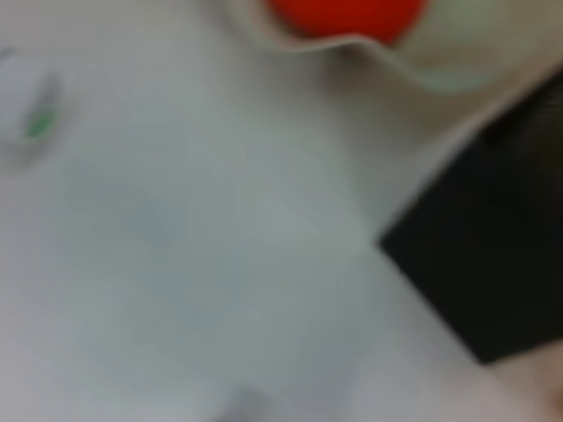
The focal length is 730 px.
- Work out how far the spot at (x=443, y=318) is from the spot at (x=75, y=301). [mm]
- Looks like 149 mm.
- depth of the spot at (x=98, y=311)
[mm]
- I'd say 287 mm.
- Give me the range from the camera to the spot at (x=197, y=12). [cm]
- Roughly 33.7 cm.
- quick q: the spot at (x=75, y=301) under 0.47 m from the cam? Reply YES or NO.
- YES
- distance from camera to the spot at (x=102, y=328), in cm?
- I'd say 28.5 cm.
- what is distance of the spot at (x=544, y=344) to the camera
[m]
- 0.249 m from the camera.
